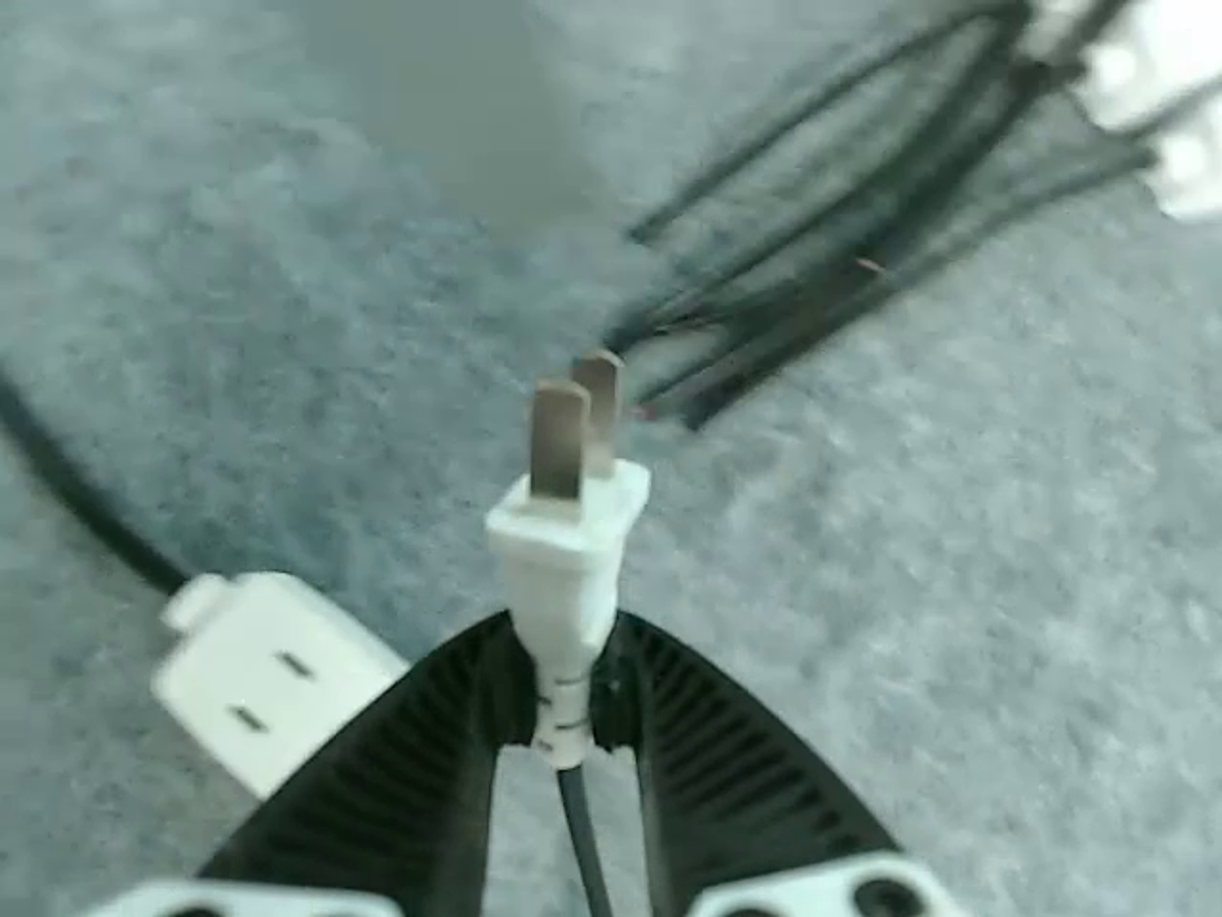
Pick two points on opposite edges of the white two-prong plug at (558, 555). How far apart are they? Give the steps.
Real size ≈ 1.5 cm
Edges: (490, 539), (618, 569)
Size in pixels = √((618 − 490)² + (569 − 539)²) = 131 px
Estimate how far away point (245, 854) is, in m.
0.078
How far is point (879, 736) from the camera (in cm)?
18.3
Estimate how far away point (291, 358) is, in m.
0.174
